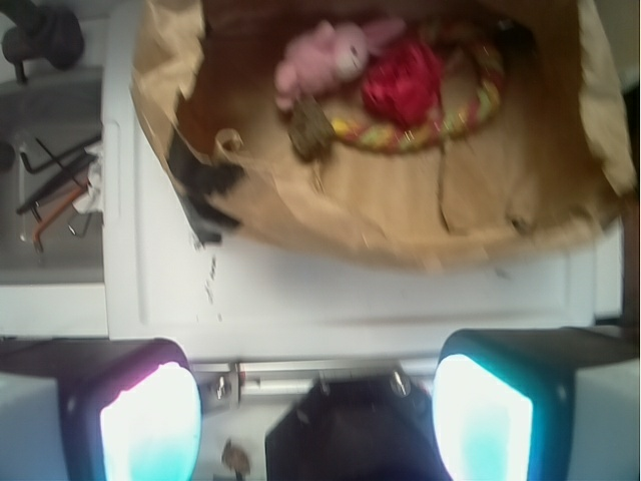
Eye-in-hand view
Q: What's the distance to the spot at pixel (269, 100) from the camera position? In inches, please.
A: 10.6in
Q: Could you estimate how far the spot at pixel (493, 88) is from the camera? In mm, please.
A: 247mm
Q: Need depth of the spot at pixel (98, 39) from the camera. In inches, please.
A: 11.2in
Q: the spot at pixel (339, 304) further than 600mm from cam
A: no
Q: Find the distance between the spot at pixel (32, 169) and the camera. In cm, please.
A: 28.7cm
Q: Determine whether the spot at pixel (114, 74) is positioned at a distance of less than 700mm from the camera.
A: yes
